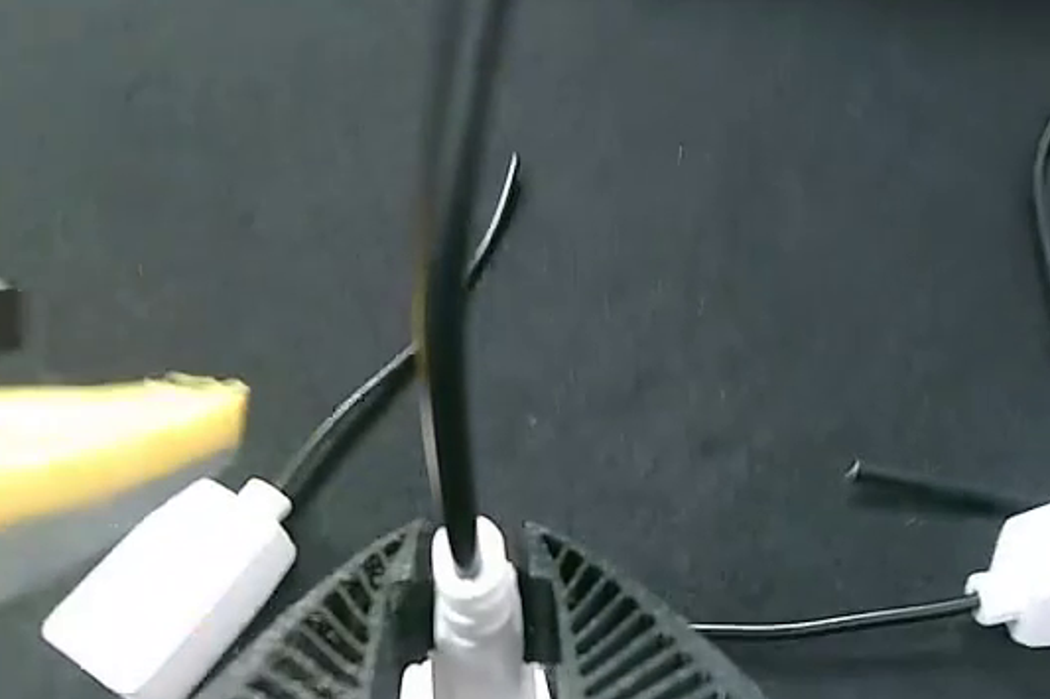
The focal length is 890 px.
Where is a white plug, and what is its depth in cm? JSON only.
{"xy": [475, 666], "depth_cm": 11.9}
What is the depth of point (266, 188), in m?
0.292
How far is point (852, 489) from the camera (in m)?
0.215
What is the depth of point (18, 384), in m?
0.256
